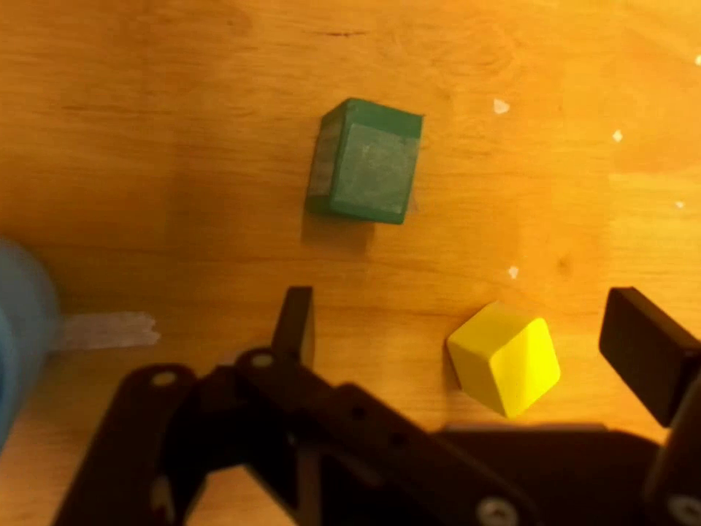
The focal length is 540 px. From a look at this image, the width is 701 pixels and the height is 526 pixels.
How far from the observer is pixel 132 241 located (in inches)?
8.20

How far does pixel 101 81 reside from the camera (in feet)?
0.661

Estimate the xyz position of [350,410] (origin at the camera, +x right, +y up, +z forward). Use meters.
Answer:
(0.000, -0.025, 0.093)

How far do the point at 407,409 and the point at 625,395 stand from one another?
12.0cm

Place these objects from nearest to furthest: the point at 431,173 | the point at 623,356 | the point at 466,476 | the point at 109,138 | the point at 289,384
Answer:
the point at 466,476 → the point at 289,384 → the point at 623,356 → the point at 109,138 → the point at 431,173

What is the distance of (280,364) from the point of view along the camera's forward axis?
114mm

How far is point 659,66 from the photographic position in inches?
10.27

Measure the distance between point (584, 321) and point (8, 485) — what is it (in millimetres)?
256

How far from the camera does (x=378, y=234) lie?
0.233 metres

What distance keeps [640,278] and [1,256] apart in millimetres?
276

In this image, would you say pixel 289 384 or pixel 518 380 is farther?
pixel 518 380

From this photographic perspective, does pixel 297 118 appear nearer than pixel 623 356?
No

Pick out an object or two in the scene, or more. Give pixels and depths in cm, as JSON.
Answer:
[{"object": "yellow cube", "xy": [507, 358], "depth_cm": 21.6}, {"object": "green block", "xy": [375, 165], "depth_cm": 19.1}, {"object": "cup", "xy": [28, 291], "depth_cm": 17.2}]

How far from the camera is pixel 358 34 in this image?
0.224 meters

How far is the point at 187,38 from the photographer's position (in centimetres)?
20.8

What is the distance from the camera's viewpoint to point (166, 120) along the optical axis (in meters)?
0.208

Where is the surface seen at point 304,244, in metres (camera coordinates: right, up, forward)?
(-0.019, 0.008, 0.225)

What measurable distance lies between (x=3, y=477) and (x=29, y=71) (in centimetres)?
14.9
